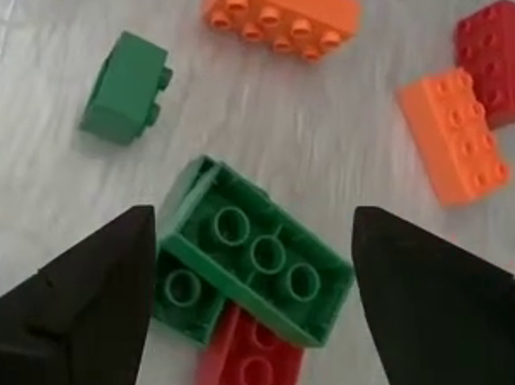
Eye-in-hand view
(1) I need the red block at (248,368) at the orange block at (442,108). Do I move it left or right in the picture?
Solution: Right.
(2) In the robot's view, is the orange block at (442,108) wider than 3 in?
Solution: No.
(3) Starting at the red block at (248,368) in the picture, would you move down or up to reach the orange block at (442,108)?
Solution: Up.
